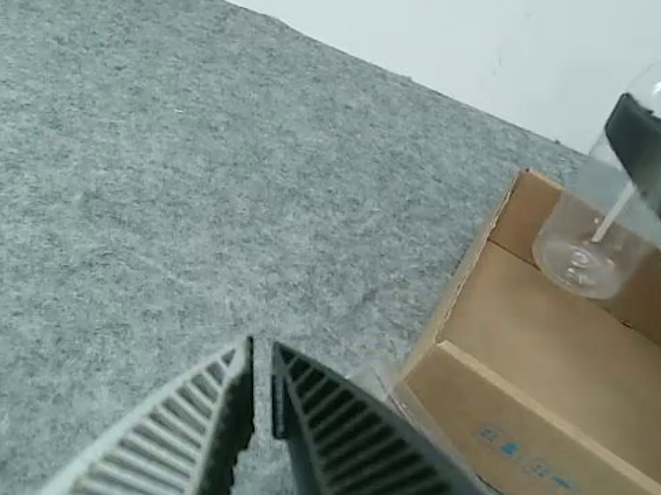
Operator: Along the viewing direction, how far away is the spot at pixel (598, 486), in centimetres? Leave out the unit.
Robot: 24.1
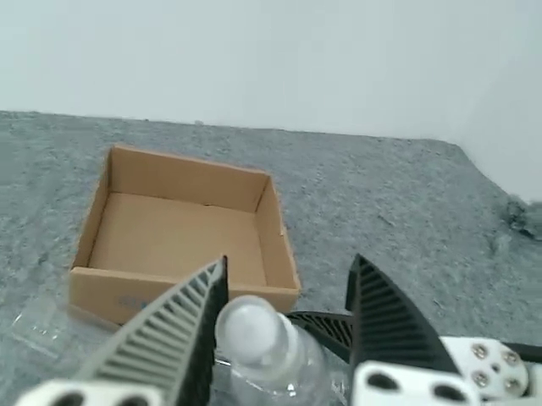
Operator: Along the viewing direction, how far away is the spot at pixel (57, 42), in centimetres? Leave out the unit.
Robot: 47.2
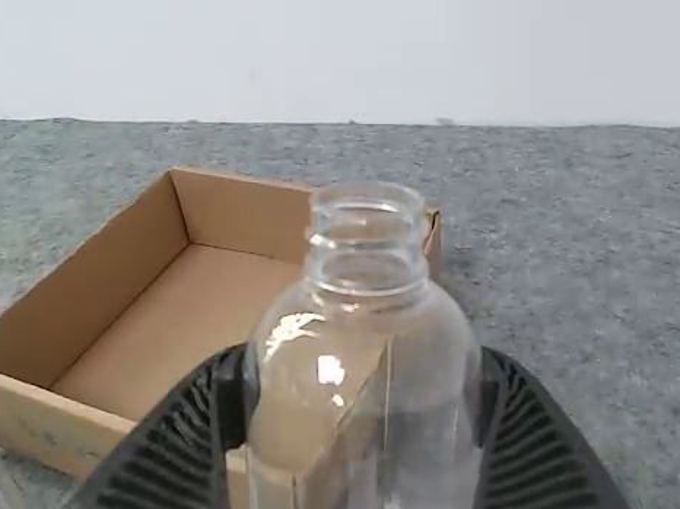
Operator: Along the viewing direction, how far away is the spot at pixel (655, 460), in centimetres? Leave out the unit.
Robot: 28.6
